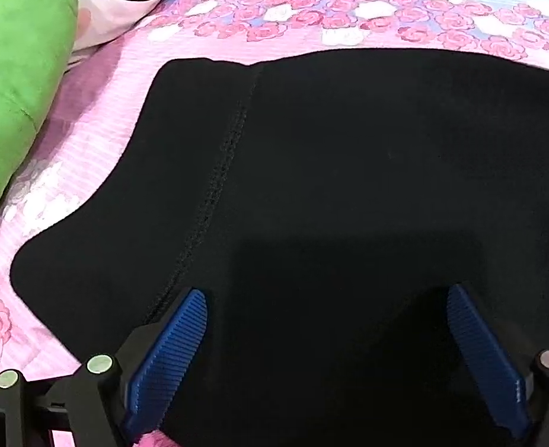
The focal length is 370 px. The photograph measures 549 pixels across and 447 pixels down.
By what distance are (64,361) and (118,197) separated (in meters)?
0.09

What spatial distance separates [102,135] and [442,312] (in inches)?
9.86

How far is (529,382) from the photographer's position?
60 mm

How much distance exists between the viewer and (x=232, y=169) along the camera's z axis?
16.2cm

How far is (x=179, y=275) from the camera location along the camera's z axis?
146mm

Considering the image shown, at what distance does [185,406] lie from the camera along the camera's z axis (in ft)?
0.40

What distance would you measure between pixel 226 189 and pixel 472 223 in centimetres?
10.4

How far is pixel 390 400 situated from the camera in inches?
4.19

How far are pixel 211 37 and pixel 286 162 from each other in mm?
216

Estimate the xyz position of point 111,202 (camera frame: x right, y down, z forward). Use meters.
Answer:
(-0.085, -0.009, 0.175)

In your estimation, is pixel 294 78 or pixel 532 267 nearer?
pixel 532 267

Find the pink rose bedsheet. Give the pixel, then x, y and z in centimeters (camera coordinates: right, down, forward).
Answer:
(102,111), at (-14.6, -8.9, 27.1)

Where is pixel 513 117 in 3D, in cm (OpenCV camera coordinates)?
(11.2, -4.9, 14.0)

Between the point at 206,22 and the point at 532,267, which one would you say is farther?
the point at 206,22

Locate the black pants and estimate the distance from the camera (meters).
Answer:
(416, 188), 0.140 meters

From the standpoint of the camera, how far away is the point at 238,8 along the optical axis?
33.4 cm

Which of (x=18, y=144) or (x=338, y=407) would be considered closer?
(x=338, y=407)

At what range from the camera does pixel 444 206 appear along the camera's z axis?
0.437 ft

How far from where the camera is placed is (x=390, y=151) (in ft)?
0.49
